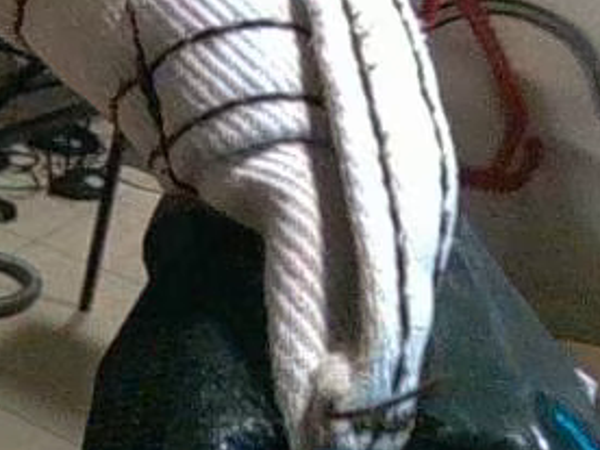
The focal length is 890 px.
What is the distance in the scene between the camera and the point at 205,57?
0.215 feet

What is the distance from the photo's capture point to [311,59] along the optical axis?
0.212ft

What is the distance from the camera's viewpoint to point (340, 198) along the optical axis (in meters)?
0.063

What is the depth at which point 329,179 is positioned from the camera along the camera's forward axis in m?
0.063

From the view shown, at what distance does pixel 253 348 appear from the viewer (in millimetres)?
63

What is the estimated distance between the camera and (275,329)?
0.062 metres

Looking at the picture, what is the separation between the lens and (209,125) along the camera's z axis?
6.4 centimetres

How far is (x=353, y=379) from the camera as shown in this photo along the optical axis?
0.200 feet
